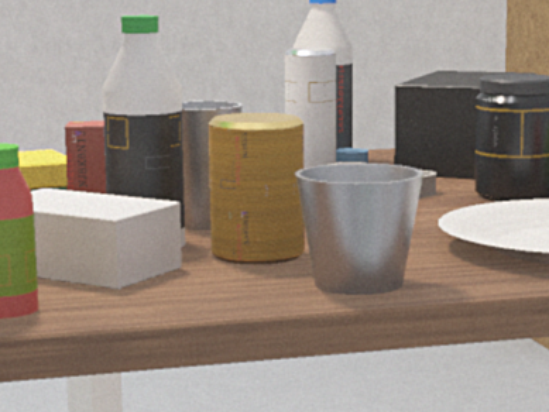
Can you tell how far the jar @ x=517, y=137 is from the camera? 1.35 metres
Is the cup @ x=359, y=225 in excess of 1.6 metres from the lens? True or false? False
closest to cam between point x=518, y=103 and the can @ x=256, y=188? The can @ x=256, y=188
